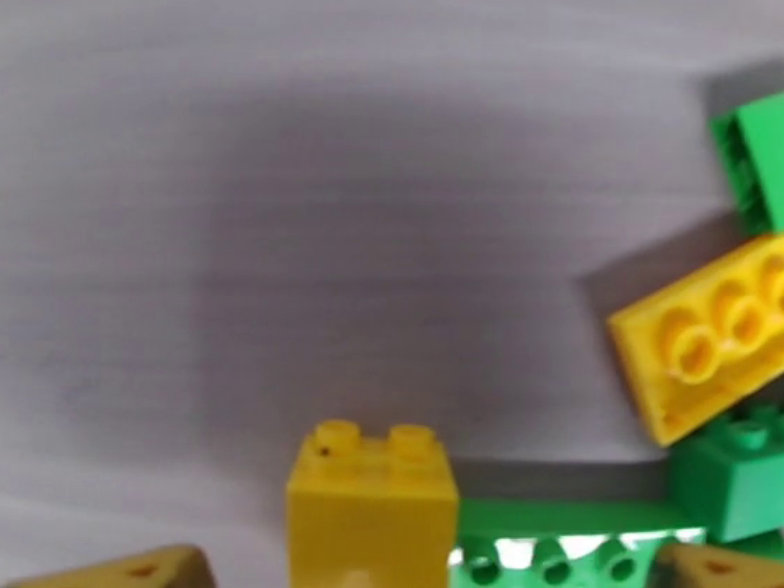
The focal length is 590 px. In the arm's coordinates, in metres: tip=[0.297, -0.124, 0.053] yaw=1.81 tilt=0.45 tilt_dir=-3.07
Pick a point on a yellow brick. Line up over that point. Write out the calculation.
Yellow brick: pixel (370, 540)
Going straight down, the gripper lands at: (425, 557)
Offset right in the image ≈ -0.010 m
Offset up in the image ≈ 0.004 m
Image right, in the arm's axes = (cos(yaw), sin(yaw)) = (cos(1.81), sin(1.81)) = (-0.237, 0.972)
Image up, in the arm's axes = (-sin(yaw), cos(yaw)) = (-0.972, -0.237)
Move = offset right × image right + offset up × image up = -0.010 × (-0.237, 0.972) + 0.004 × (-0.972, -0.237) = (-0.002, -0.011) m
Goal = tip + move = (0.297, -0.124) + (-0.002, -0.011) = (0.295, -0.135) m
Distance to move = √((-0.002)² + (-0.011)²) = 0.011 m
Already lined up (within 0.02 m)? 0.011 < 0.02, so yes
